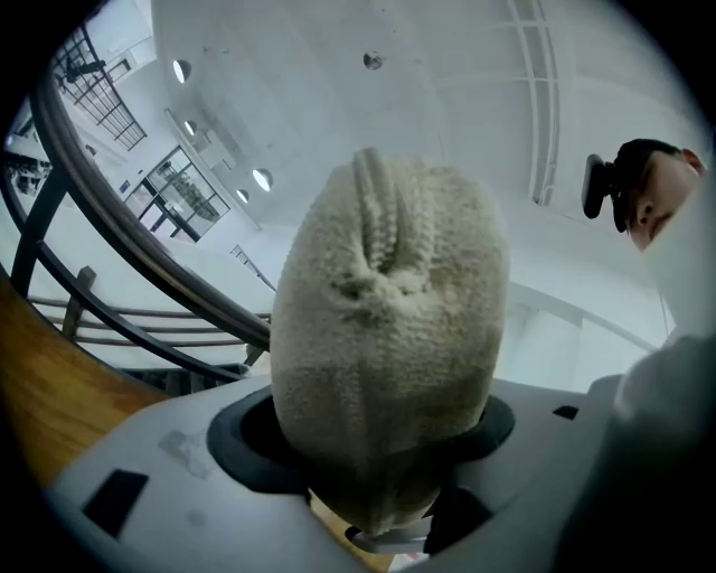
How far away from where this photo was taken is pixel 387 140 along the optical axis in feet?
6.770

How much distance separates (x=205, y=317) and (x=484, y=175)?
9.063 ft

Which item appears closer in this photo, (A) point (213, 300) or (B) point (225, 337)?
(A) point (213, 300)

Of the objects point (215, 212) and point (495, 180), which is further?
point (215, 212)

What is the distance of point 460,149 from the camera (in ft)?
5.157

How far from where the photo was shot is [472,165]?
5.348 feet

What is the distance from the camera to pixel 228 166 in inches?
144.36

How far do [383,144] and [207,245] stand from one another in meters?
6.113

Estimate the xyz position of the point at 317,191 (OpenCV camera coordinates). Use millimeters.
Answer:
(-1121, -2371, 3855)

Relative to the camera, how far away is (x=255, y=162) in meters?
3.709

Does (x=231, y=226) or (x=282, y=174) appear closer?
(x=282, y=174)

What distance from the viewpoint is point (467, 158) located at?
1.607 meters

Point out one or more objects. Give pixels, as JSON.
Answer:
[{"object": "case", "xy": [386, 336]}]

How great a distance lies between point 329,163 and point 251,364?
12.573ft

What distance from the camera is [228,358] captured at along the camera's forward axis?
160.6cm

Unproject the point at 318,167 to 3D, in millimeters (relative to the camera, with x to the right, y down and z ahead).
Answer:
(-970, -2655, 3258)

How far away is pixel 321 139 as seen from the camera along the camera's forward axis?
8.503 ft

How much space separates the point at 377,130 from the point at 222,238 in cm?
583.6
